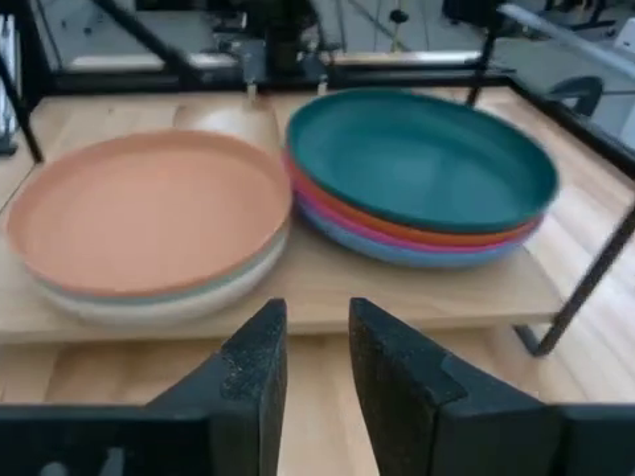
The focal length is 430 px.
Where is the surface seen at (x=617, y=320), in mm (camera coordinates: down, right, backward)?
(63, 227, -343)

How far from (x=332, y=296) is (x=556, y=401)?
157mm

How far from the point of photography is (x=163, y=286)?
0.741 feet

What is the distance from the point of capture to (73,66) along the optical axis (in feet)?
2.16

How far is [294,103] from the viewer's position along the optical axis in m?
0.63

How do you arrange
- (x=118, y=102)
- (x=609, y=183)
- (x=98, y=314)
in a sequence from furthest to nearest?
(x=118, y=102), (x=609, y=183), (x=98, y=314)

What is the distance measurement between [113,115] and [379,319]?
581mm

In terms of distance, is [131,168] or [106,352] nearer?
[106,352]

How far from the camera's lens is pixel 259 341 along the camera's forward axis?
79 millimetres

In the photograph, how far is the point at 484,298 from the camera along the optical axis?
0.947ft

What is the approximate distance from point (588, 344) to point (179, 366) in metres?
0.29

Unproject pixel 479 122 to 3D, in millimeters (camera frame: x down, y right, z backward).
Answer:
(-99, 138, -381)

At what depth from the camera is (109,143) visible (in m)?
0.34

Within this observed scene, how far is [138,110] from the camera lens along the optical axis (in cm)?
57.8

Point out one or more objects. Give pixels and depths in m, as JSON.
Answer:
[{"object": "dark teal plate", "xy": [422, 154], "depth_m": 0.378}]

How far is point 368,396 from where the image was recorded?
0.09 m

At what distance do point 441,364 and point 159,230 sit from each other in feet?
0.91

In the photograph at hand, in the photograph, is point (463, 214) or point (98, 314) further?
point (463, 214)
